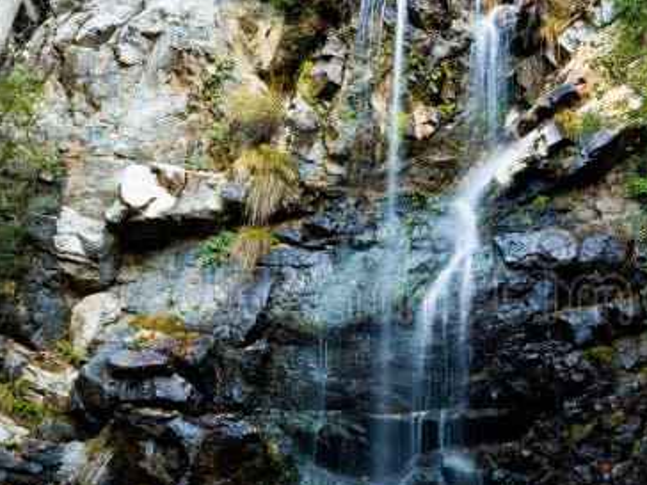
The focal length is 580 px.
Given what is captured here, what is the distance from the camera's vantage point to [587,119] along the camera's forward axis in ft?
29.5

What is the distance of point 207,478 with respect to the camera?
26.1 ft

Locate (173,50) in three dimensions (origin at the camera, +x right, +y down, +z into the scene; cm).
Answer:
(-342, -462, 1545)

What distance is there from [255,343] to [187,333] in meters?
1.31

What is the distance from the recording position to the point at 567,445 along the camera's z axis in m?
6.89

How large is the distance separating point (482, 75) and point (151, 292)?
872 centimetres

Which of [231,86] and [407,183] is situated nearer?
[407,183]

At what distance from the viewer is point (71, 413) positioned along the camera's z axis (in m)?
10.4

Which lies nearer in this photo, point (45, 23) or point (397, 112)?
point (397, 112)

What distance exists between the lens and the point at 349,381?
9933 millimetres

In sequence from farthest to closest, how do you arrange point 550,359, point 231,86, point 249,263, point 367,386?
point 231,86 > point 249,263 > point 367,386 > point 550,359

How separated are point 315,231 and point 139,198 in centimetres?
359

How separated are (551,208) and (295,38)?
8754 millimetres

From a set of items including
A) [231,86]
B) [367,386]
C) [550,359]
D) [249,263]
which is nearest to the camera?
[550,359]

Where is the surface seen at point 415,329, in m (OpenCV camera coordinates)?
(1.65, 1.53, 9.96)

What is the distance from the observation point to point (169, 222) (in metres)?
12.8

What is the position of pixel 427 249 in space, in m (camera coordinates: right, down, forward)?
(2.08, 0.14, 11.11)

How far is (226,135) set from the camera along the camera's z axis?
47.3 ft

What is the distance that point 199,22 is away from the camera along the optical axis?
1591 centimetres

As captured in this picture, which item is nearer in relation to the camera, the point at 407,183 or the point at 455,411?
the point at 455,411

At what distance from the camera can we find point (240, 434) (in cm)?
814

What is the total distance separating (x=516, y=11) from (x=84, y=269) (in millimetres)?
11173

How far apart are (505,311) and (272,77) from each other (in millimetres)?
9597
